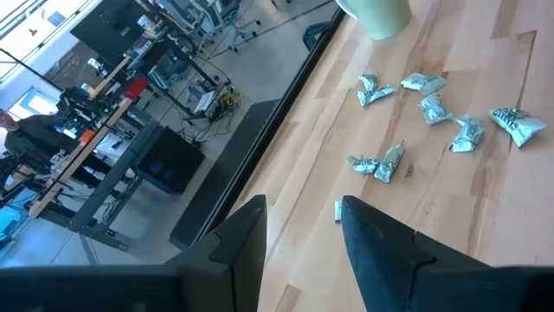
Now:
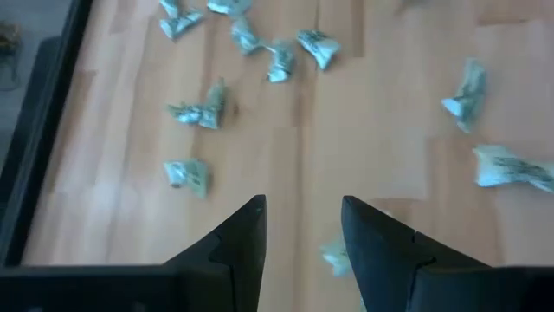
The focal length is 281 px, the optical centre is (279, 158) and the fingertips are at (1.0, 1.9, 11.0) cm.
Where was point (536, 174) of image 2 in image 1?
out of view
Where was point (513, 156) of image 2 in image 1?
out of view
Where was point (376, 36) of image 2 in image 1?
out of view
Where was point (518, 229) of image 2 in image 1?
out of view
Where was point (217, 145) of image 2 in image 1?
[385, 197]
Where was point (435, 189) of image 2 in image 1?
out of view
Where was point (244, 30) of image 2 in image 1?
[434, 104]
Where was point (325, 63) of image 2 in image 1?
[523, 141]
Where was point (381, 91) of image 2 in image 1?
out of view
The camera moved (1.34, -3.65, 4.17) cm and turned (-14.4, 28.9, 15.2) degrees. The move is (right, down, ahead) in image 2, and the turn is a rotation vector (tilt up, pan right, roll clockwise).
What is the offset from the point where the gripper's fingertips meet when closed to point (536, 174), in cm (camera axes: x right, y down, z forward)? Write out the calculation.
In image 1: out of view, so can't triangulate
Depth by eye ~ 18.1 cm
Right of the camera ~ 16.8 cm
Down from the camera ~ 1.1 cm
From the fingertips = (right, down, depth) - fingertips = (16.8, 1.1, 18.1) - (1.0, 1.9, 11.0) = (15.8, -0.8, 7.1) cm
Between the fingers? no
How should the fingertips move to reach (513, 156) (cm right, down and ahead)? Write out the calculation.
In image 1: out of view, so can't triangulate
Depth by eye ~ 18.8 cm
Right of the camera ~ 15.9 cm
Down from the camera ~ -0.1 cm
From the fingertips = (right, down, depth) - fingertips = (15.9, -0.1, 18.8) - (1.0, 1.9, 11.0) = (14.9, -2.0, 7.8) cm
Between the fingers? no
